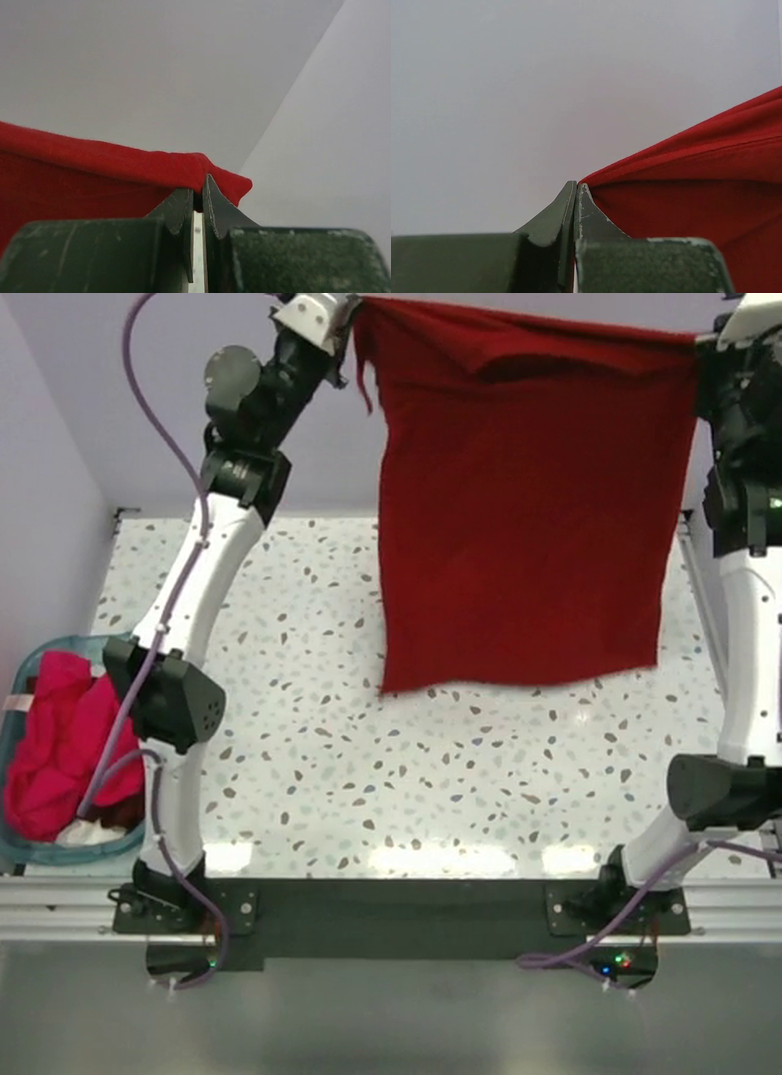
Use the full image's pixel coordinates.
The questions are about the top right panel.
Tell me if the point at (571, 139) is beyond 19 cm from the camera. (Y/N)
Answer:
Y
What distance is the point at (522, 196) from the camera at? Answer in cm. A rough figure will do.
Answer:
approximately 39 cm
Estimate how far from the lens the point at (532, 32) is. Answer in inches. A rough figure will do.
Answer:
approximately 16 in
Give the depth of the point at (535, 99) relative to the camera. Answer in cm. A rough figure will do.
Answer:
approximately 40 cm
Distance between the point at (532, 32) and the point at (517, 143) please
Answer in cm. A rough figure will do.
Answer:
approximately 19 cm
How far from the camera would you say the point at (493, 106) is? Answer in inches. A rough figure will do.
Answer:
approximately 16 in
